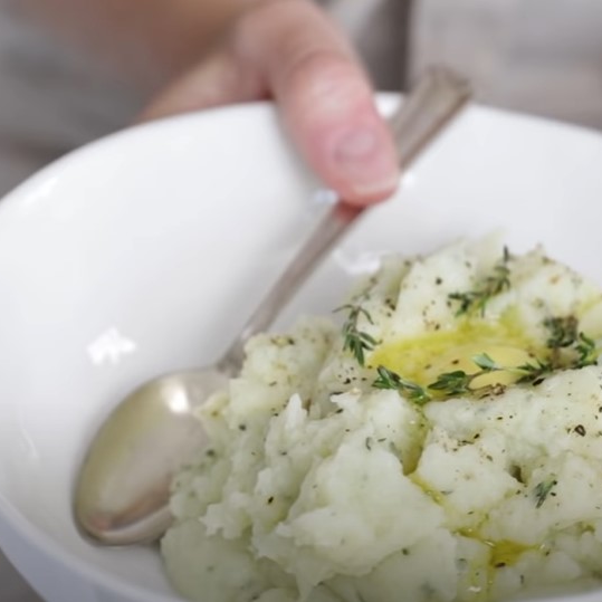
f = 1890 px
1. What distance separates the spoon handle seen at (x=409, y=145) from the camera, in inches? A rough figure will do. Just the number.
23
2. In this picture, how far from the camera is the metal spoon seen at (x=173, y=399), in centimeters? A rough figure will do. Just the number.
52
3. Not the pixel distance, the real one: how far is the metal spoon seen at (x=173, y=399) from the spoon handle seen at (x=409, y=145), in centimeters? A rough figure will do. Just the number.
11
